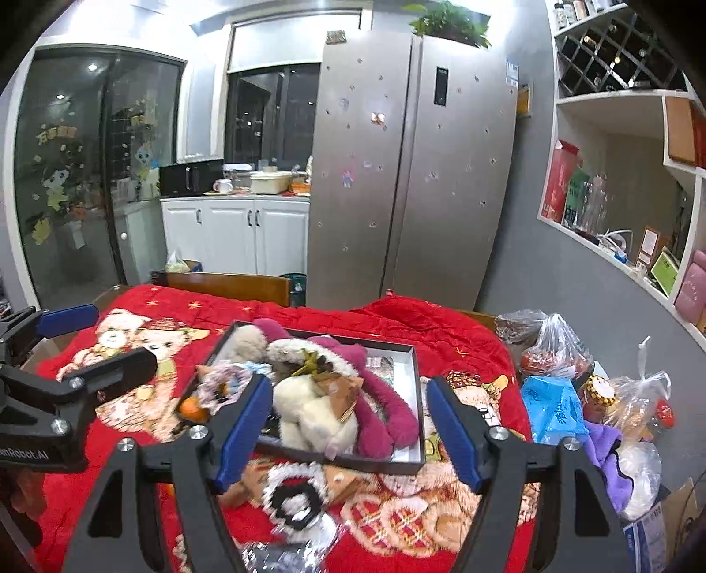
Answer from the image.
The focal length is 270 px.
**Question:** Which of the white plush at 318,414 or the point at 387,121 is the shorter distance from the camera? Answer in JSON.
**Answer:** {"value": "white plush at 318,414"}

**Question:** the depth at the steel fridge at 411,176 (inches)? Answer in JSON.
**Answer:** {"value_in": 42.0}

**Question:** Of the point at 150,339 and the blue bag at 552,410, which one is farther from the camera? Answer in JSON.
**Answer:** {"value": "point at 150,339"}

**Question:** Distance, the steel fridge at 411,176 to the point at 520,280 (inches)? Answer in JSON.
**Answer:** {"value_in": 25.5}

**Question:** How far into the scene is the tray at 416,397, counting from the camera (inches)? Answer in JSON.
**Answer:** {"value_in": 14.1}

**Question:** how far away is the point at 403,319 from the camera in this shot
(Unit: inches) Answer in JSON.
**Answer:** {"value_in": 21.2}

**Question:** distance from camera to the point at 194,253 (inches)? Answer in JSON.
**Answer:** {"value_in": 73.6}

